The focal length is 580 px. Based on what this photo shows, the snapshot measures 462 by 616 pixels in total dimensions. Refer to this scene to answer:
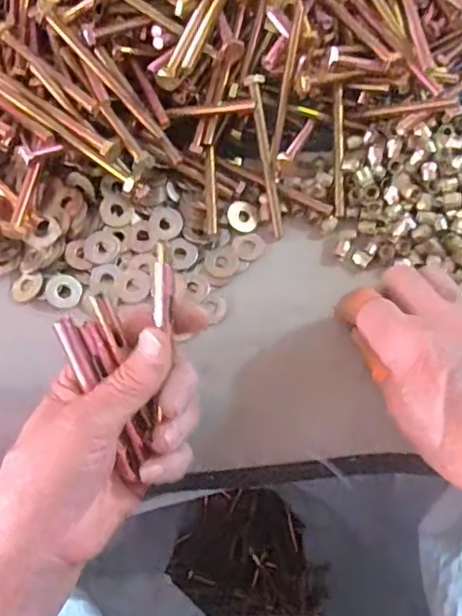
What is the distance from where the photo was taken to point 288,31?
359 mm

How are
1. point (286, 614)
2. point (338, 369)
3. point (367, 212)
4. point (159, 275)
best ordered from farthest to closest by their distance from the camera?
point (286, 614)
point (367, 212)
point (338, 369)
point (159, 275)

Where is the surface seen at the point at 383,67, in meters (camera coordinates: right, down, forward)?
(0.097, -0.153, 0.364)

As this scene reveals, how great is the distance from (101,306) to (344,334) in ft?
0.47

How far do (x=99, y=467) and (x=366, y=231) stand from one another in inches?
8.68

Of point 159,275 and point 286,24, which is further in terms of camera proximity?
point 286,24

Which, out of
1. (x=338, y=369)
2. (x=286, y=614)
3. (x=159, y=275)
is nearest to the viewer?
(x=159, y=275)

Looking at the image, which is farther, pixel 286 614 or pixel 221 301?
pixel 286 614

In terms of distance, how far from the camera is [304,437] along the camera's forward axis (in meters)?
0.34

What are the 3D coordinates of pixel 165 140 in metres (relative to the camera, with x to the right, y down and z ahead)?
(-0.041, -0.105, 0.362)

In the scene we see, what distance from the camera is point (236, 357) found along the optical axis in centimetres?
33.9

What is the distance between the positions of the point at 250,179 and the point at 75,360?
0.586 ft

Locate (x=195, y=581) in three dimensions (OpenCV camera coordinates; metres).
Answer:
(-0.042, 0.325, 0.695)

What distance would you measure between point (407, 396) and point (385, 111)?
0.647ft

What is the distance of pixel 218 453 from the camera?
1.104ft

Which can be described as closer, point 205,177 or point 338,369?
point 338,369

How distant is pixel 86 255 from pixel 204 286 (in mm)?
77

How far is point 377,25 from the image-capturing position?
1.250 ft

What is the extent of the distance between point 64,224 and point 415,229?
22.2cm

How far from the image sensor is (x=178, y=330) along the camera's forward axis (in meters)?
0.29

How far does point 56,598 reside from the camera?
282 millimetres

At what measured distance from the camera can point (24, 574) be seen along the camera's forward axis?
261 millimetres

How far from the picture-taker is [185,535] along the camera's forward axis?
2.337 feet
